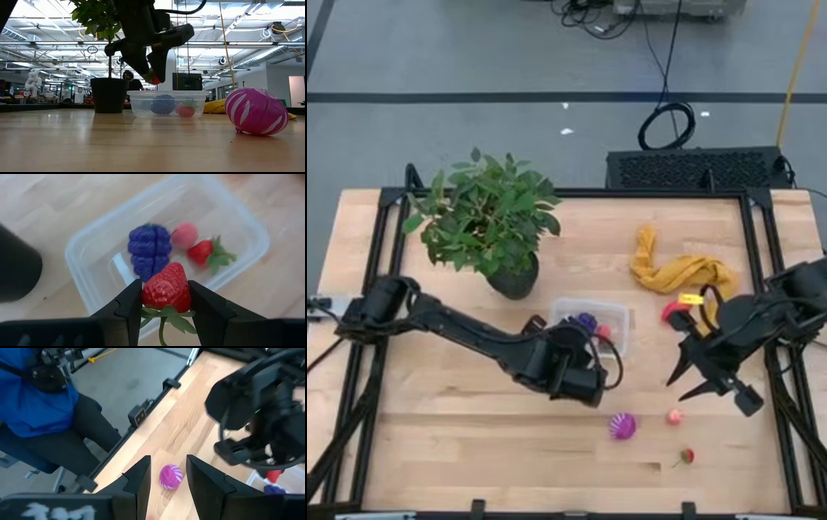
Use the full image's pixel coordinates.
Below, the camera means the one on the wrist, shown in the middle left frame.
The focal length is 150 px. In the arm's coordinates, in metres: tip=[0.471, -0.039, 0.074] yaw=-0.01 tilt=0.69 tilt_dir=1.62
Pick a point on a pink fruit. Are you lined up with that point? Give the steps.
Pink fruit: at (185, 235)
Where the gripper would land if it went straight down: (167, 288)
Gap right in the image: about 0.023 m
Gap up in the image: about 0.067 m
Image right, in the arm's axes = (cos(yaw), sin(yaw)) = (cos(-0.01), sin(-0.01)) = (1.000, -0.010)
Image up, in the arm's axes = (-sin(yaw), cos(yaw)) = (0.010, 1.000)
Move = gap right * image right + gap up * image up = 0.023 * (1.000, -0.010) + 0.067 * (0.010, 1.000) = (0.024, 0.067) m
Goal = tip + move = (0.471, -0.039) + (0.024, 0.067) = (0.495, 0.028) m
Length of the move = sqrt(0.024^2 + 0.067^2) = 0.071 m
Lined up (within 0.02 m)? 0.071 >= 0.02, so no
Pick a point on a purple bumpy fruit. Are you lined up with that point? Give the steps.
Purple bumpy fruit: at (149, 250)
Where the gripper would land if it went straight down: (167, 288)
Gap right in the image: about -0.015 m
Gap up in the image: about 0.043 m
Image right, in the arm's axes = (cos(yaw), sin(yaw)) = (cos(-0.01), sin(-0.01)) = (1.000, -0.010)
Image up, in the arm's axes = (-sin(yaw), cos(yaw)) = (0.010, 1.000)
Move = gap right * image right + gap up * image up = -0.015 * (1.000, -0.010) + 0.043 * (0.010, 1.000) = (-0.015, 0.043) m
Goal = tip + move = (0.471, -0.039) + (-0.015, 0.043) = (0.456, 0.004) m
Length of the move = sqrt((-0.015)^2 + 0.043^2) = 0.046 m
Lined up (within 0.02 m)? 0.046 >= 0.02, so no
